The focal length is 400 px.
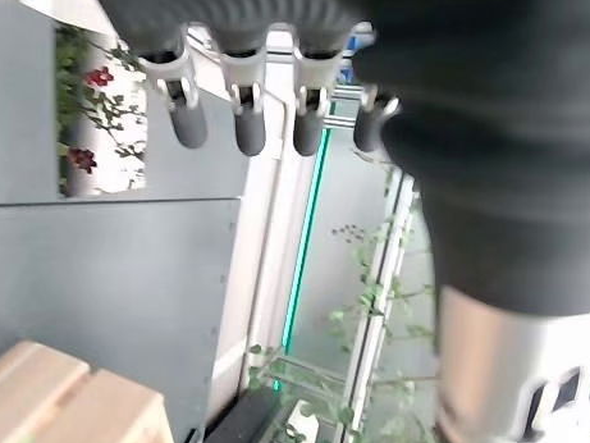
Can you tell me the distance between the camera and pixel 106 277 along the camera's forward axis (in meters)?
0.455

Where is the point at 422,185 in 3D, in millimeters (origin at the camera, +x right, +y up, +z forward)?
(20, 6, 66)

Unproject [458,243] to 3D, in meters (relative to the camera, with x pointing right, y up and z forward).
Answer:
(0.026, -0.004, 0.065)

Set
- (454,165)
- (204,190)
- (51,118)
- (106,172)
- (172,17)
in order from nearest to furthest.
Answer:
(454,165) → (172,17) → (51,118) → (106,172) → (204,190)

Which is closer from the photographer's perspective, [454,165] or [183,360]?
[454,165]

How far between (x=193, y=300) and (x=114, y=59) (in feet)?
1.216

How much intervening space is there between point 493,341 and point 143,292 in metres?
0.518

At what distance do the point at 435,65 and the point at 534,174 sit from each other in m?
0.019

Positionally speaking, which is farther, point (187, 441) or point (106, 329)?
point (187, 441)

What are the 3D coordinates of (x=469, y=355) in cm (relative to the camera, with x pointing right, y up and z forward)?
(3.1, -2.4, 6.9)

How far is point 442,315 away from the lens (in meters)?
0.074

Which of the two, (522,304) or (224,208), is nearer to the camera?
(522,304)

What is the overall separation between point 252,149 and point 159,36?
103 millimetres

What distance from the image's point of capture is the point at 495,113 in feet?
0.175

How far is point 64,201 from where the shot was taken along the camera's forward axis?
1.281ft

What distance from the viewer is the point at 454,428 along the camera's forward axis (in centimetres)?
7.7

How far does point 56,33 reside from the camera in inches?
14.27

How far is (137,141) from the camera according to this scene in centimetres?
47.3

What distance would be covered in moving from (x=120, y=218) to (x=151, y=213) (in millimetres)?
56

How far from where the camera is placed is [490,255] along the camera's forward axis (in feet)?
0.201

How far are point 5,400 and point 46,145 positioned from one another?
0.216m

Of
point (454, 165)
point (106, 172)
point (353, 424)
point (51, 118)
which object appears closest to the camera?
point (454, 165)

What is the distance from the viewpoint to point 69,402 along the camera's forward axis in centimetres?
29.9
